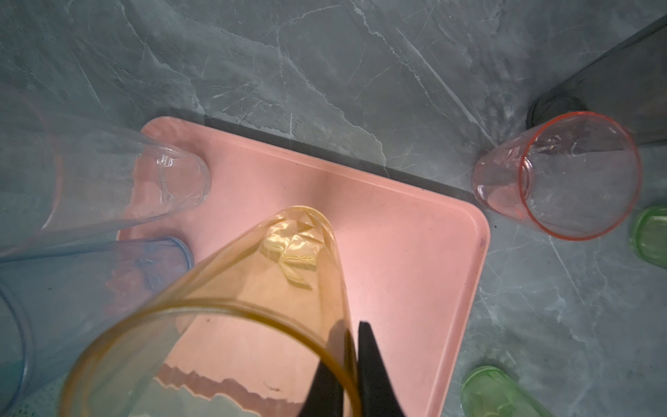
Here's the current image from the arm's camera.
From the camera's point of view, which is nearer: the point at (399, 29) or the point at (142, 248)? Answer: the point at (142, 248)
What's the depth to the point at (377, 272)? No need to be exact. Answer: approx. 0.26 metres
Checking: how far is the point at (377, 272) from the point at (140, 228)? No need to be exact. Answer: approx. 0.27 metres
Camera-to-point at (69, 61) range? No need to be exact. Answer: approx. 0.25 metres
What's the z-distance of the point at (140, 228) from the camera? No need to be exact. Answer: approx. 0.26 metres
At what distance from the camera does the point at (512, 28) appear? No need to be exact. Answer: approx. 0.25 metres
Distance of the point at (128, 115) from the lens? No need to be exact. Answer: approx. 0.26 metres
